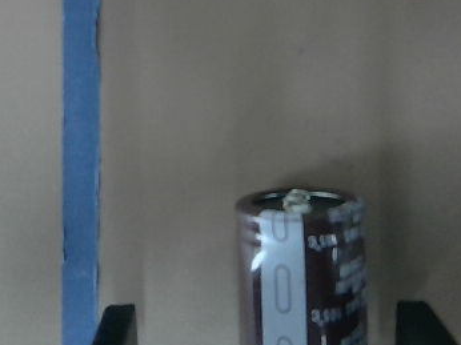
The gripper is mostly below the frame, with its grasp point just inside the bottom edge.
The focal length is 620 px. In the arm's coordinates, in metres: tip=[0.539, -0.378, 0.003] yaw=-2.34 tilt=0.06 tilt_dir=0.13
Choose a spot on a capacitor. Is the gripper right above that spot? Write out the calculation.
Capacitor: at (307, 316)
Spot straight below the gripper: (263, 332)
Offset right in the image ≈ 0.009 m
Offset up in the image ≈ 0.014 m
Image right, in the arm's axes = (cos(yaw), sin(yaw)) = (cos(-2.34), sin(-2.34)) = (-0.696, -0.718)
Image up, in the arm's axes = (-sin(yaw), cos(yaw)) = (0.718, -0.696)
Move = offset right × image right + offset up × image up = 0.009 × (-0.696, -0.718) + 0.014 × (0.718, -0.696) = (0.004, -0.016) m
Goal = tip + move = (0.539, -0.378) + (0.004, -0.016) = (0.543, -0.394) m
Distance to move = √(0.004² + (-0.016)²) = 0.016 m
Lined up (within 0.02 m)? 0.016 < 0.02, so yes
